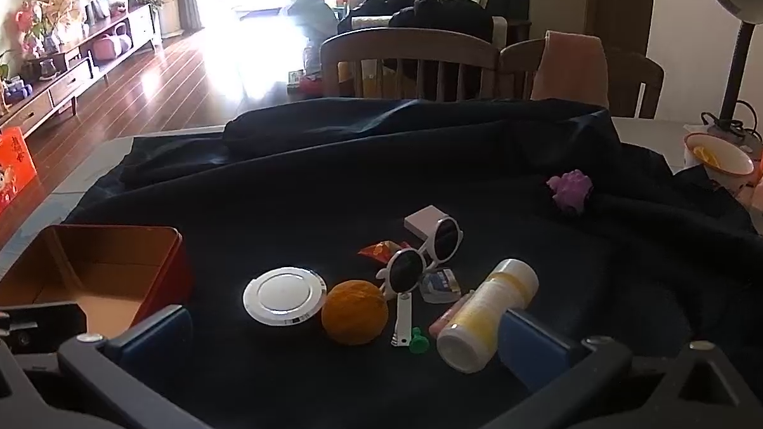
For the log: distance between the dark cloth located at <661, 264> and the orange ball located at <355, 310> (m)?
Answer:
0.324 m.
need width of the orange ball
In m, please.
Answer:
0.053 m.
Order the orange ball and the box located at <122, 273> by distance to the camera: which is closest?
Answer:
The orange ball.
